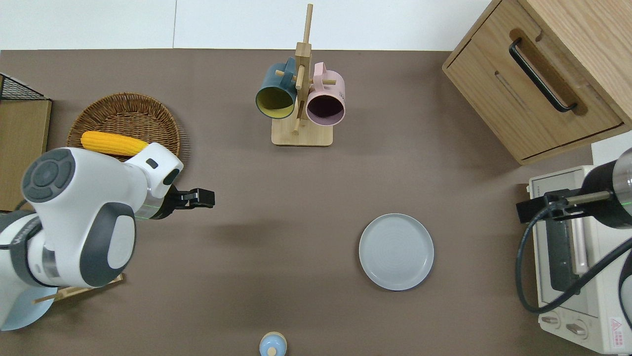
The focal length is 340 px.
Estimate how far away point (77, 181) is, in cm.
39.9
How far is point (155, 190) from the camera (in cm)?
52.7
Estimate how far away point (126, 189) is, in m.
0.469
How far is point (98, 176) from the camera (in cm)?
42.2
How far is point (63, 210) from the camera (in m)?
0.395
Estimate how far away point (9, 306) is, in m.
0.431
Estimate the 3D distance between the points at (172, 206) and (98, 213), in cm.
17.5
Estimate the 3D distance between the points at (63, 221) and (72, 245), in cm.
3.1
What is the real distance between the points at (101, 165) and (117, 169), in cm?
2.7
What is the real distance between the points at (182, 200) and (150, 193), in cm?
10.4
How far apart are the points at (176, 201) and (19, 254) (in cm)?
22.7
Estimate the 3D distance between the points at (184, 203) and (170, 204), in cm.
4.5
